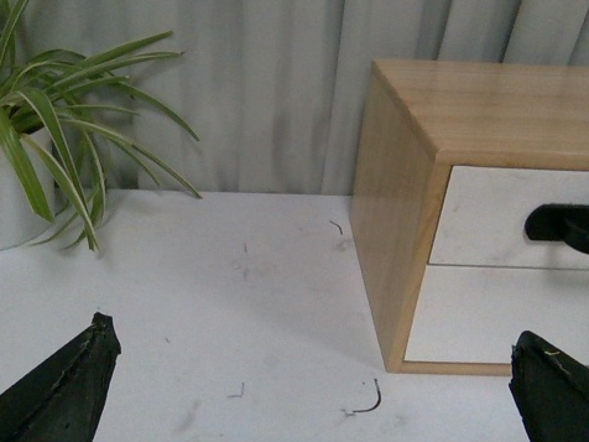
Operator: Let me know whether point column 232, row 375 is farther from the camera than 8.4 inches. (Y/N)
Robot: Y
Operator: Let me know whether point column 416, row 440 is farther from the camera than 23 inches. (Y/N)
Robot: N
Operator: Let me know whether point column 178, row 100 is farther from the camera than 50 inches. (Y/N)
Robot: N
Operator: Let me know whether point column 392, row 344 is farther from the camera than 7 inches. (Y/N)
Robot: Y
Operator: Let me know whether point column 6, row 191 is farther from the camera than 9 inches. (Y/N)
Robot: Y
